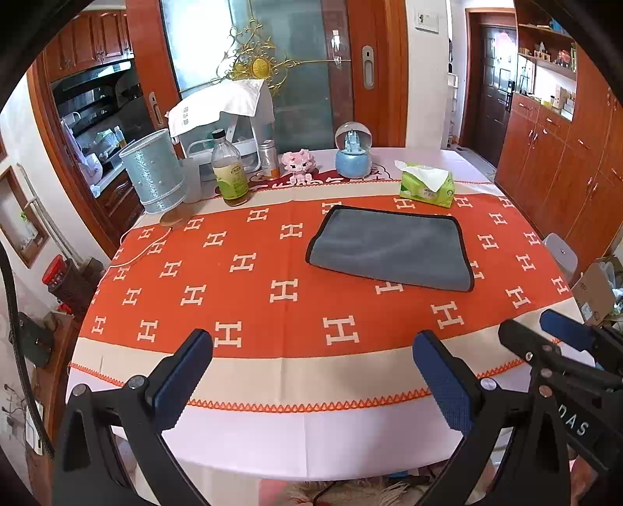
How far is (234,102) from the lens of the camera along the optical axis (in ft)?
1.69

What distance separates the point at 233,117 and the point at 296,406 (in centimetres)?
69.6

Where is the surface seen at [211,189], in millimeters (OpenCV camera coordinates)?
(-306, -231, 674)

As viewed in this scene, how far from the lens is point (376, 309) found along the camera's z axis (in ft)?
1.17

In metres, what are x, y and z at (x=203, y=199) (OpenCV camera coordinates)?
(-0.311, -0.188, 0.637)

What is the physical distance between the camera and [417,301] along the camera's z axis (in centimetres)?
35.5

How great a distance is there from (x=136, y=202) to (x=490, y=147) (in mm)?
3788

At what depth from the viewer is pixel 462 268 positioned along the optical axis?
356mm

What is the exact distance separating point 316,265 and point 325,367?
17.1cm

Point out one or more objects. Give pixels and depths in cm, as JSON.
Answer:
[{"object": "bottle", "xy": [230, 171], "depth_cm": 51.2}, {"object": "grey towel", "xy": [389, 249], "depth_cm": 41.2}, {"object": "snow globe", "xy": [353, 154], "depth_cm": 57.7}, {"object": "silver bin", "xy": [154, 175], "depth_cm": 43.4}, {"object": "pink toy", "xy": [298, 164], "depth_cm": 60.2}, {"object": "orange patterned tablecloth", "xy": [253, 304], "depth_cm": 38.6}]

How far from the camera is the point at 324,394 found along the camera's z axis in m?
0.28

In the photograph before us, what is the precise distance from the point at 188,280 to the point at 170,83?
0.73 metres

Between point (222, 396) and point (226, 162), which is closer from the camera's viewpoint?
point (222, 396)

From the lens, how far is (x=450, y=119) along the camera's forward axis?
230.3 cm

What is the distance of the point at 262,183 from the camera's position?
2.153 ft

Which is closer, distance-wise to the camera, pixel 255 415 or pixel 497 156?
pixel 255 415

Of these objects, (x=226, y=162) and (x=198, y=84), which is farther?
(x=198, y=84)

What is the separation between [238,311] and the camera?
0.38 m
